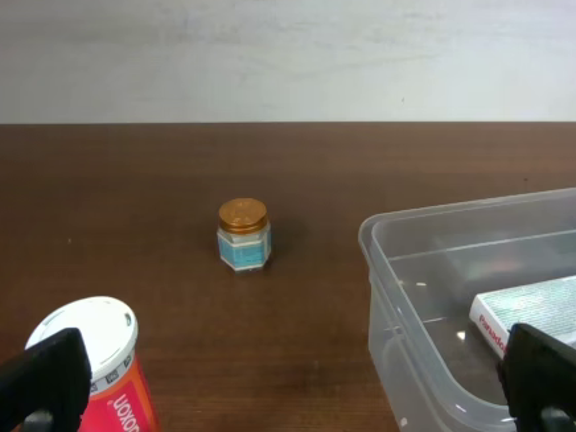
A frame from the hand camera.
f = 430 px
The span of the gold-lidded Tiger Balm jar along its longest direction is 6 cm.
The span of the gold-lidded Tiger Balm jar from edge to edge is 4 cm.
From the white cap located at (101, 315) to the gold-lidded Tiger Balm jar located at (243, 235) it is 18 cm.
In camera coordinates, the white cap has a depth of 16 cm.
